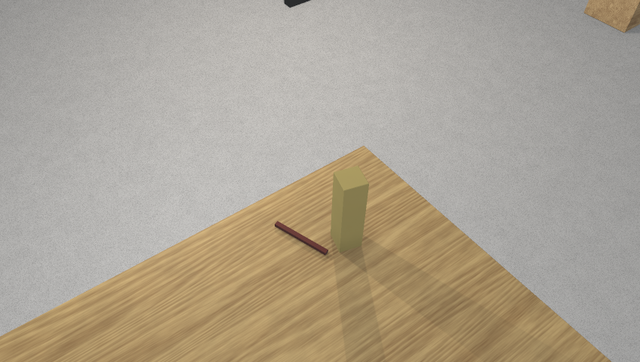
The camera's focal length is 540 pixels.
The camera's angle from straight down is 43 degrees.
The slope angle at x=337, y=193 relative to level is 90 degrees.
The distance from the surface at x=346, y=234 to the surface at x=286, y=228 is 5.1 inches.
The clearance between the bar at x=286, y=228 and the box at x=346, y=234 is 0.8 inches.
